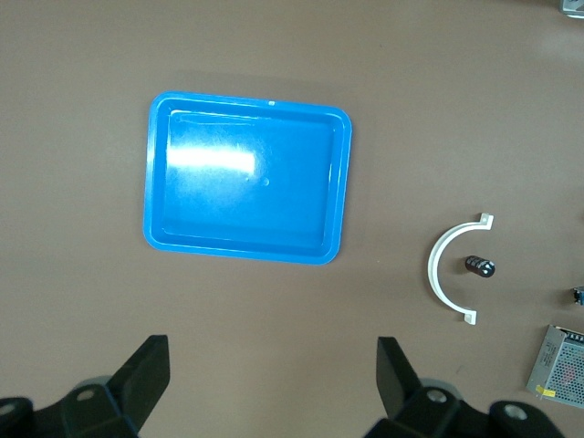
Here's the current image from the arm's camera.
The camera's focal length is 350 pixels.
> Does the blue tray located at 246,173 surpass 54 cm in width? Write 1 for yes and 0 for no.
0
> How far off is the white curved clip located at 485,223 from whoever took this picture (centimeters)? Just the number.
60.7
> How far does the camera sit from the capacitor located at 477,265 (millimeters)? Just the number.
595
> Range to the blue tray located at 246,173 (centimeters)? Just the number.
61.1
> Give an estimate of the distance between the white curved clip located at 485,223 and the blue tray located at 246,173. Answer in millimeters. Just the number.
421
